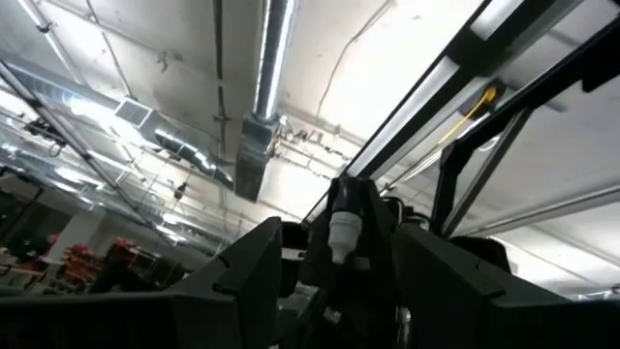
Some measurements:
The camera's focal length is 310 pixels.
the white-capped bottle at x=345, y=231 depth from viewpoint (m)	0.16
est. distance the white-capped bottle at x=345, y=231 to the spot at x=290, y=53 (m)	2.53
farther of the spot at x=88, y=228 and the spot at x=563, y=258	spot at x=88, y=228
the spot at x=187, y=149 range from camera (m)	4.17
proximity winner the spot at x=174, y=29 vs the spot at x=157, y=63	spot at x=174, y=29
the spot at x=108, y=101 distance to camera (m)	3.91
